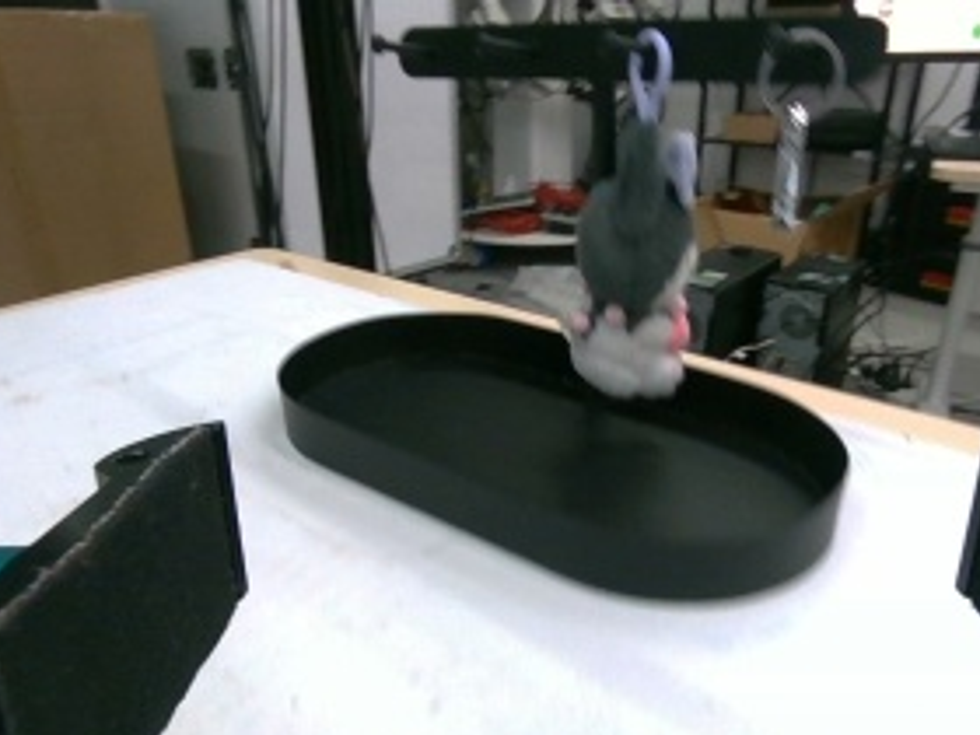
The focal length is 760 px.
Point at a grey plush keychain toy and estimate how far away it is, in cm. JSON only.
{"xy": [635, 246], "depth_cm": 32.6}
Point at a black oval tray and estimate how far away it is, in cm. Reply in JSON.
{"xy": [663, 498], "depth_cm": 34.6}
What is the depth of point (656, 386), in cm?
35.9
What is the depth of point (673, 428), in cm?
40.3
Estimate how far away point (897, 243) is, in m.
2.829
